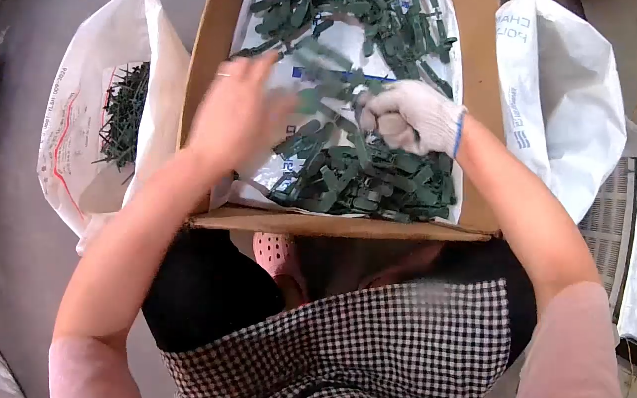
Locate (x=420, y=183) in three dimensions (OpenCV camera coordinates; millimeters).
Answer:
(179, -29, 518)

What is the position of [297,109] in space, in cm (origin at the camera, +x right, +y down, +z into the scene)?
(-4.1, -17.0, 56.6)

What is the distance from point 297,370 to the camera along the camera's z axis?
372mm

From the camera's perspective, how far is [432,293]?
1.213 ft

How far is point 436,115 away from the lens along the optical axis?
303mm

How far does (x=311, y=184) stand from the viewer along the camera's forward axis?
0.555 meters

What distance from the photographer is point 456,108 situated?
0.296 meters

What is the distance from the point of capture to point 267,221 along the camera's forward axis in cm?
40.4

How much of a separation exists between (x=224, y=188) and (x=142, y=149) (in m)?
0.162

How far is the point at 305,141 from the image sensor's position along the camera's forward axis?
1.856 feet

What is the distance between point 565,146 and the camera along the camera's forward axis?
40.0 centimetres

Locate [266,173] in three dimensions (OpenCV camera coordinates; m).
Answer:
(-0.097, -0.047, 0.563)

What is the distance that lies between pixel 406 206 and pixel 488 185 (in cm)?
23.9

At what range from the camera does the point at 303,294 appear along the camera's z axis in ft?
2.303
